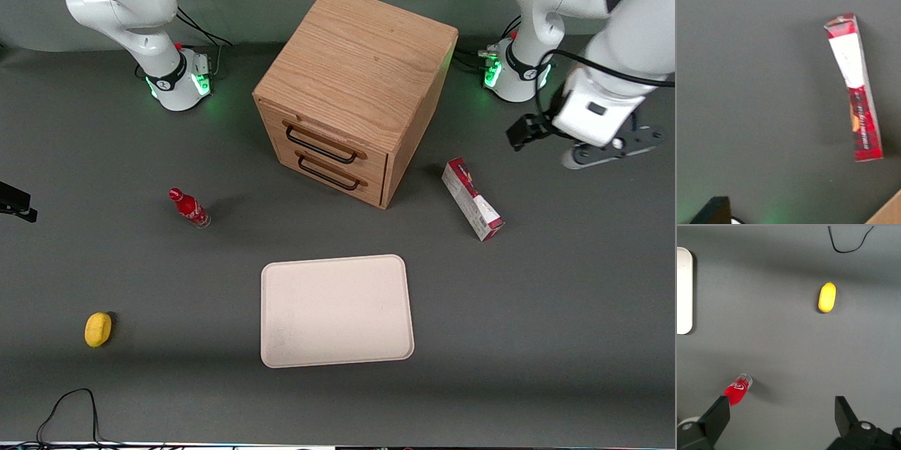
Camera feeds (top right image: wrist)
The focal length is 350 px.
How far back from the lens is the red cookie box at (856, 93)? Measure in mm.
468mm.

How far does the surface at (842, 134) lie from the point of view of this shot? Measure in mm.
615mm.

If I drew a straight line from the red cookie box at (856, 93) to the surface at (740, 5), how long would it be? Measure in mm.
251mm.

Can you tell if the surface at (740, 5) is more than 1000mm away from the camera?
No.

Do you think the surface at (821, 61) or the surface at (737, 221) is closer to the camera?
The surface at (821, 61).

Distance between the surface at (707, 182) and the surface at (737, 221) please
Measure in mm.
100mm.

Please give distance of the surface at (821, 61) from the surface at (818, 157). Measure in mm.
180mm.

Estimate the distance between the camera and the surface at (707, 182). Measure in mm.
714mm.

